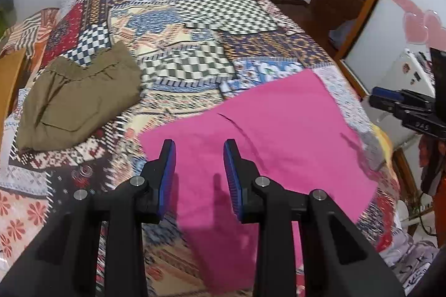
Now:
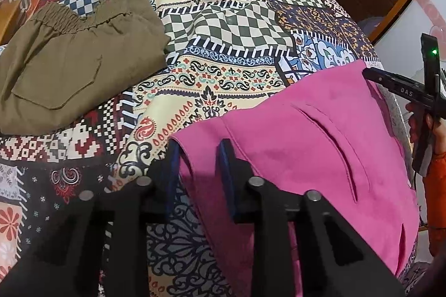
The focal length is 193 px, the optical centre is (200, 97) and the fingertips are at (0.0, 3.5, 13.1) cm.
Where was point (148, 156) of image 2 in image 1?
[131, 148]
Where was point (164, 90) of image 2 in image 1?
[139, 112]
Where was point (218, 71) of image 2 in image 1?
[174, 98]
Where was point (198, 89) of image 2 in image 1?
[160, 110]
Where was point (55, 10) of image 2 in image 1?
[63, 63]
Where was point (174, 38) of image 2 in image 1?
[148, 79]
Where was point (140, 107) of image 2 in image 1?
[127, 124]
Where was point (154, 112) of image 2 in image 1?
[134, 125]
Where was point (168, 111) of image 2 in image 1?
[142, 124]
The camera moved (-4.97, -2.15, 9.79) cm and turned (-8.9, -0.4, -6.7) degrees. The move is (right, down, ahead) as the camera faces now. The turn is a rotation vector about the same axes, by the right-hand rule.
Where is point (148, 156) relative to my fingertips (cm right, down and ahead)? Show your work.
Match in image 1: (131, 148)
Lens distortion: small
With the camera's turn undone = (131, 148) rotated by (8.9, 0.4, 6.7) degrees = (131, 109)
Parallax in y = 109 - 156 = -47 px
Pixels from centre = 109 - 97 = 12 px
Depth = (focal length · move down - pixels from centre · move ahead) / parallax = (193 · (-2.15) - 12 · 9.79) / (-47) = (-414.95 - 117.48) / (-47) = -532.43 / (-47) = 11.3 cm
Right of the camera ≈ -3.2 cm
Down from the camera ≈ 3.7 cm
Offset = (right, down, depth) - fingertips = (-3.2, 3.7, 11.3) - (0.0, 3.5, 13.1) = (-3.2, 0.2, -1.8) cm
Between the fingers? maybe
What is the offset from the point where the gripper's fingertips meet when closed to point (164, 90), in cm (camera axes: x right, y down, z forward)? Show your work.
Match in image 1: (139, 112)
Lens distortion: too large to triangulate
Estimated depth ≈ 14.1 cm
Right of the camera = (x - centre x) · depth / focal length = (164 - 200) · 14.1 / 193 = -2.6 cm
Down from the camera = (y - centre y) · depth / focal length = (90 - 97) · 14.1 / 193 = -0.5 cm
Offset = (right, down, depth) - fingertips = (-2.6, -0.5, 14.1) - (0.0, 3.5, 13.1) = (-2.6, -4.0, 1.0) cm
Between the fingers? no
